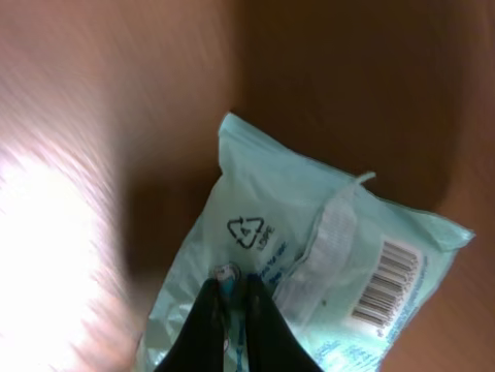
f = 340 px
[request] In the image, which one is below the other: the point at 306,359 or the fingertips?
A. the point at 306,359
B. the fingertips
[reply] A
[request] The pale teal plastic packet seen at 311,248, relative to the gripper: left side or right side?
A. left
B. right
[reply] B
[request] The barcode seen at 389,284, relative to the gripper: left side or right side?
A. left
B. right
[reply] B
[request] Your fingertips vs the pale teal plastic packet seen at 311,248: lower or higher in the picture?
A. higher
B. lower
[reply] B
